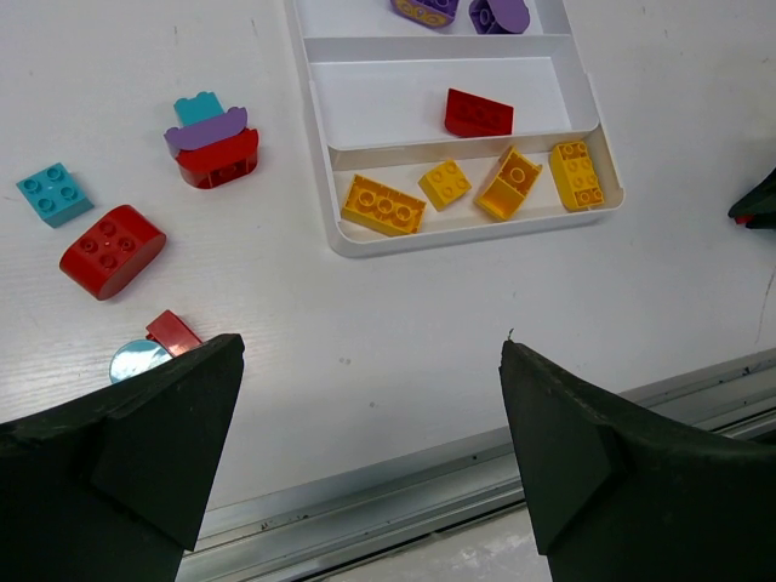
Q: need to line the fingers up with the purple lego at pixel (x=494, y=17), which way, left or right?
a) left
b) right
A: b
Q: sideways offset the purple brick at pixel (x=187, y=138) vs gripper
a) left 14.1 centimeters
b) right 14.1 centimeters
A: a
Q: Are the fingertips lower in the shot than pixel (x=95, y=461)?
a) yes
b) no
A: b
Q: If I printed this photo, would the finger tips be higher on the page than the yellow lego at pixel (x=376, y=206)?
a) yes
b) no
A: b
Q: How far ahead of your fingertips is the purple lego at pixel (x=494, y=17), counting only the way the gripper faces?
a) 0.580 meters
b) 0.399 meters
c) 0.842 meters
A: b
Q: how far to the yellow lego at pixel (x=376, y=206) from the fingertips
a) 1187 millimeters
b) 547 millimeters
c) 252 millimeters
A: c
